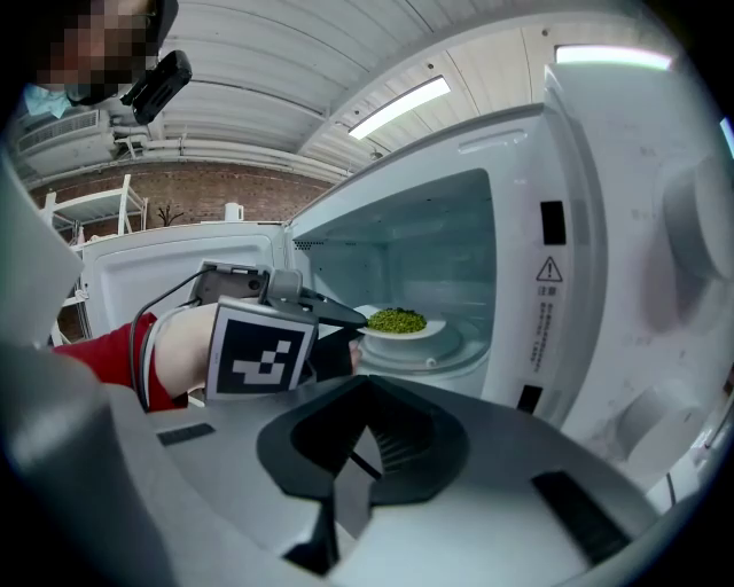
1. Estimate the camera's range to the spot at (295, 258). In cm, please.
About 26 centimeters from the camera.
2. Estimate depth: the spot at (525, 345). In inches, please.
Somewhere near 3 inches.
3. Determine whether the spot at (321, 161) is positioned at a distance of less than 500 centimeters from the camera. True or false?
true
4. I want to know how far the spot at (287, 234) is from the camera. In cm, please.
The camera is 25 centimeters from the spot at (287, 234).
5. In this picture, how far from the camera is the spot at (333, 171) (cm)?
Around 232 centimeters.
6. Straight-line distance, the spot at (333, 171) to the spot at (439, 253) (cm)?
~272 centimeters
